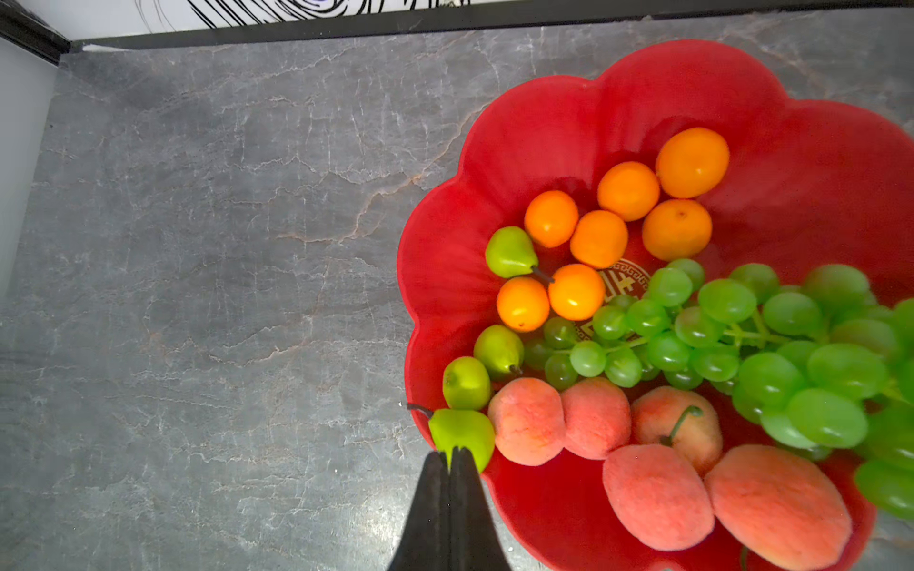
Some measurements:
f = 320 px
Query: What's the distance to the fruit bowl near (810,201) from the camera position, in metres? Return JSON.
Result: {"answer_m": 0.160}
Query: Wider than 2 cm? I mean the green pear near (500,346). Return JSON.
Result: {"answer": true}
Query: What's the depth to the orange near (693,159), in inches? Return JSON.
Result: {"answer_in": 6.5}
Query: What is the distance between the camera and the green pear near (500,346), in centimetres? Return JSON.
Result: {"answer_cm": 18.9}
